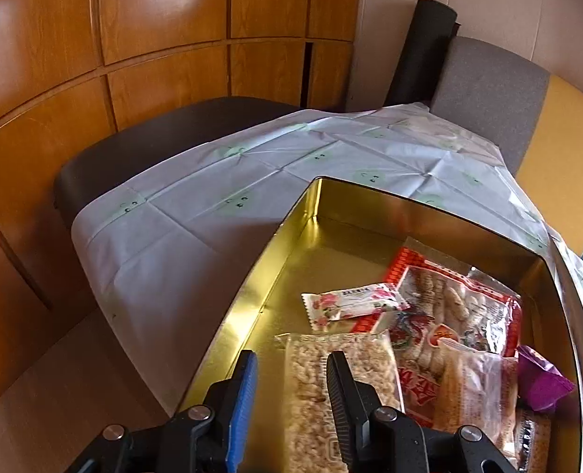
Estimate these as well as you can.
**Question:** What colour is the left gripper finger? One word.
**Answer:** Blue

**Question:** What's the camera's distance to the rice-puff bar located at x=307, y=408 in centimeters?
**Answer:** 14.5cm

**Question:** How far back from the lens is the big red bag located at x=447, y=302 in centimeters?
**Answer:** 21.7cm

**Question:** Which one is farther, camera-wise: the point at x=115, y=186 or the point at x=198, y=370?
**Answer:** the point at x=115, y=186

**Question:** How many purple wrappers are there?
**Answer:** There is one purple wrapper.

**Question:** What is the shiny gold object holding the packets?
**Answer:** A metal tray

